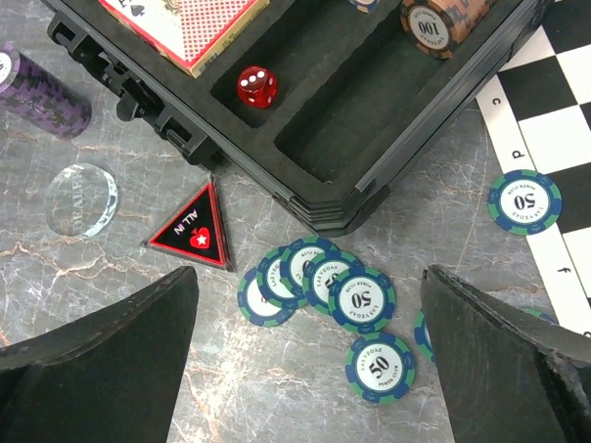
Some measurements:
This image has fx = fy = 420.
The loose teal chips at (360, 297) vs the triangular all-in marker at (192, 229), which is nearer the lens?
loose teal chips
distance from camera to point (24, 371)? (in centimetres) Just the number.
6.2
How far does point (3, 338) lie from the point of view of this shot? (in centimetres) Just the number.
31.6
